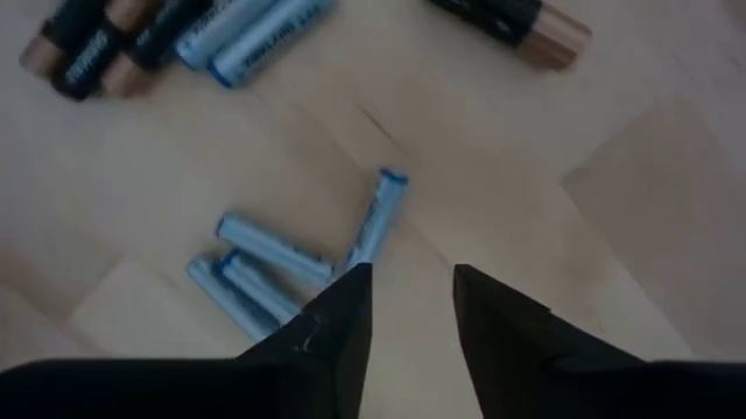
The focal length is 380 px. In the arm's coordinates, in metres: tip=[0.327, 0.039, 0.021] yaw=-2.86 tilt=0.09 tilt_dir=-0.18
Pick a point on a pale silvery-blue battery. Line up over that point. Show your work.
Pale silvery-blue battery: at (392, 180)
Where the gripper would land: (412, 239)
Gap right in the picture ≈ -0.007 m
Gap up in the picture ≈ 0.023 m
Picture right, in the arm's axes = (cos(yaw), sin(yaw)) = (cos(-2.86), sin(-2.86)) = (-0.961, -0.278)
Picture up, in the arm's axes = (-sin(yaw), cos(yaw)) = (0.278, -0.961)
Move = gap right * picture right + gap up * picture up = -0.007 * (-0.961, -0.278) + 0.023 * (0.278, -0.961) = (0.013, -0.020) m
Goal = tip + move = (0.327, 0.039) + (0.013, -0.020) = (0.340, 0.019) m
Length of the move = sqrt(0.013^2 + (-0.020)^2) = 0.024 m
Lined up already (within 0.02 m)? 0.024 >= 0.02, so no
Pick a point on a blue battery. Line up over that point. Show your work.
Blue battery: at (254, 320)
Where the gripper would land: (412, 239)
Gap right in the picture ≈ -0.057 m
Gap up in the picture ≈ -0.030 m
Picture right, in the arm's axes = (cos(yaw), sin(yaw)) = (cos(-2.86), sin(-2.86)) = (-0.961, -0.278)
Picture up, in the arm's axes = (-sin(yaw), cos(yaw)) = (0.278, -0.961)
Move = gap right * picture right + gap up * picture up = -0.057 * (-0.961, -0.278) + (-0.030) * (0.278, -0.961) = (0.046, 0.045) m
Goal = tip + move = (0.327, 0.039) + (0.046, 0.045) = (0.373, 0.084) m
Length of the move = sqrt(0.046^2 + 0.045^2) = 0.064 m
Lined up already (within 0.02 m)? 0.064 >= 0.02, so no
